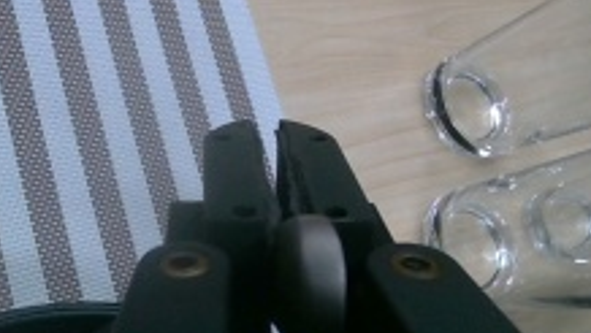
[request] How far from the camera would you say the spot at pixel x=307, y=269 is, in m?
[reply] 0.080
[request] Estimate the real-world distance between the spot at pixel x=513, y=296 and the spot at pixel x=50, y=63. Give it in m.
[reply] 0.210
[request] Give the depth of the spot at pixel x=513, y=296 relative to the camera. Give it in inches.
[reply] 10.3
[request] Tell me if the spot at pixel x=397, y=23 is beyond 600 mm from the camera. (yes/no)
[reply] No.
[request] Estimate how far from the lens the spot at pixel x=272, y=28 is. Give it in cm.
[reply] 27.7
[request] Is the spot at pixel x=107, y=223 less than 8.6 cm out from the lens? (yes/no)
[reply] No.
